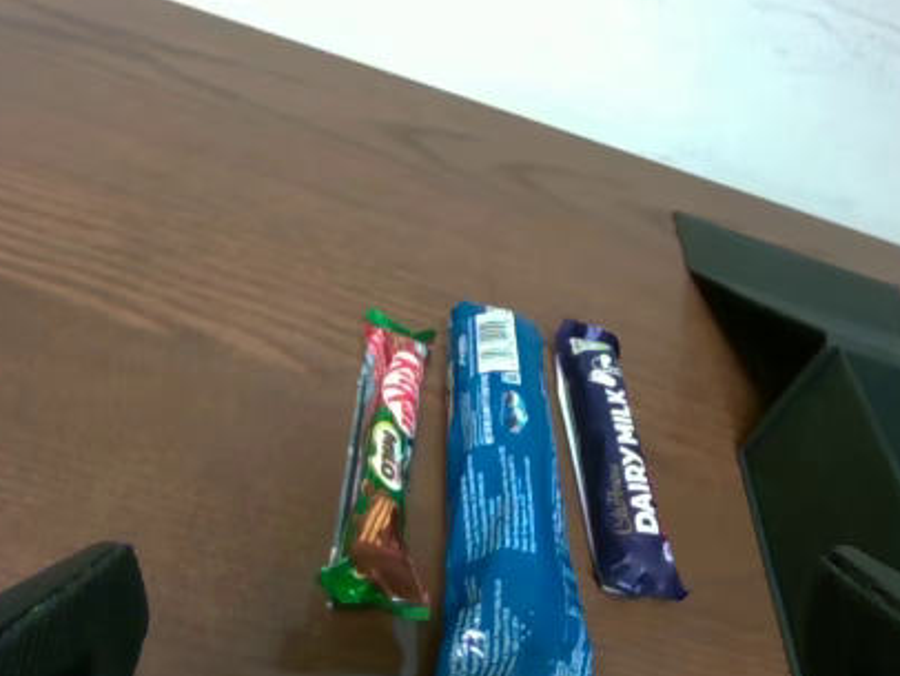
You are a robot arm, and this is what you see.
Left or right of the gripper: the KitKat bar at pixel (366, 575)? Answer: left
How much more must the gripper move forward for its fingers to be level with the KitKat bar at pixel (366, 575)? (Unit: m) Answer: 0.101 metres
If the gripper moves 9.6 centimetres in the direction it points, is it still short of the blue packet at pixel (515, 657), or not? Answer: nope
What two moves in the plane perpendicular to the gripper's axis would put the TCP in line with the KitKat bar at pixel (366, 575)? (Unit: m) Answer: 0.032 metres to the left, then 0.100 metres down
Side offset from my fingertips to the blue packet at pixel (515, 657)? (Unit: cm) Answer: 1.4 centimetres to the right
